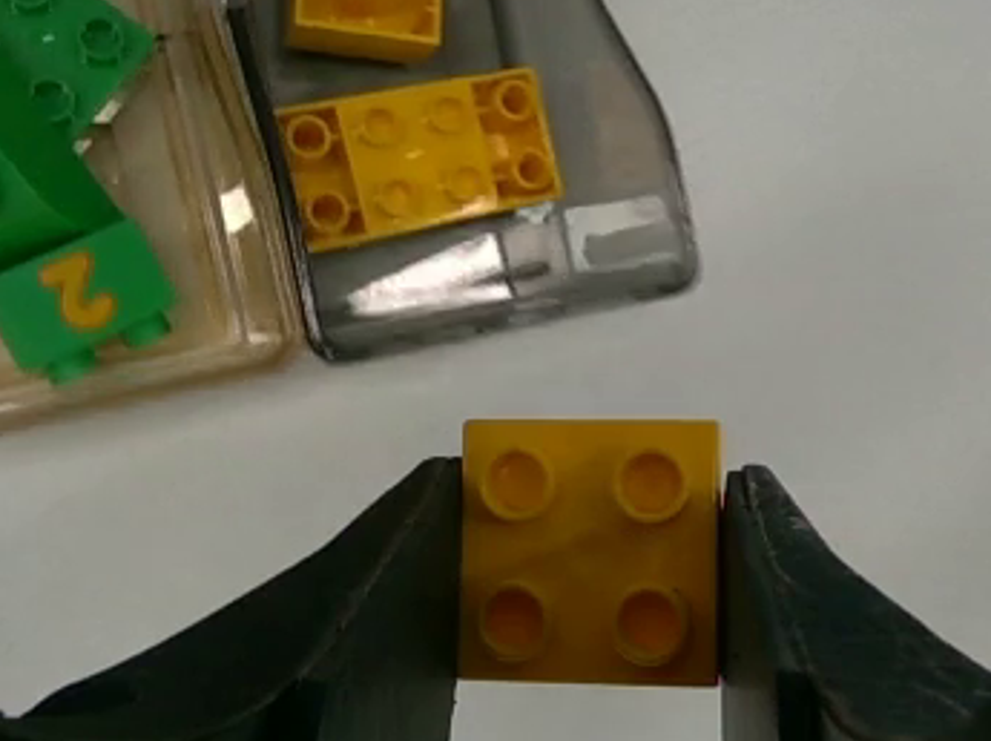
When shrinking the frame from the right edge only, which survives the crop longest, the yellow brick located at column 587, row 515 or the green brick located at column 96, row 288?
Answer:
the green brick
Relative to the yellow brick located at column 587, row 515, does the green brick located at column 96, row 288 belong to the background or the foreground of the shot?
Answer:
the background
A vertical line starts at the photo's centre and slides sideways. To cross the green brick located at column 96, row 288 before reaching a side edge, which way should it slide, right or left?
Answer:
left
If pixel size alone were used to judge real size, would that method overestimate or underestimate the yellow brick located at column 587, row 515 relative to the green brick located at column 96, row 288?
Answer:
overestimate
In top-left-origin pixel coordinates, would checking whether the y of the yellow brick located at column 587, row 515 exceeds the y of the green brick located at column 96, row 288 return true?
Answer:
yes
